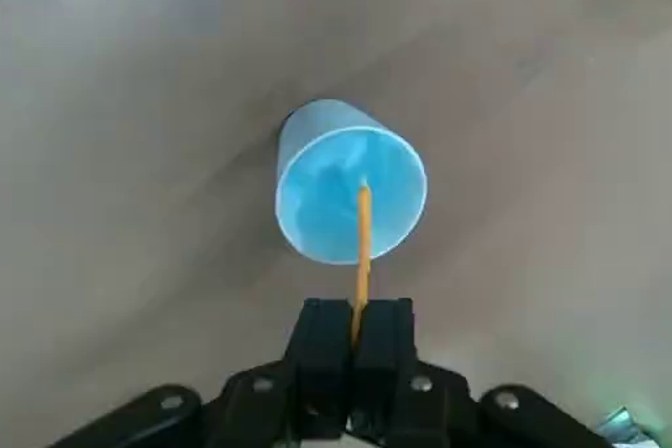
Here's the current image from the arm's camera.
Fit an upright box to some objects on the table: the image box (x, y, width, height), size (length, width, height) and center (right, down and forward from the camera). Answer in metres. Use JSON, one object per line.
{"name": "light blue cup", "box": [275, 99, 152, 165], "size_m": [0.074, 0.071, 0.079], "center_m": [0.001, -0.032, 0.286]}

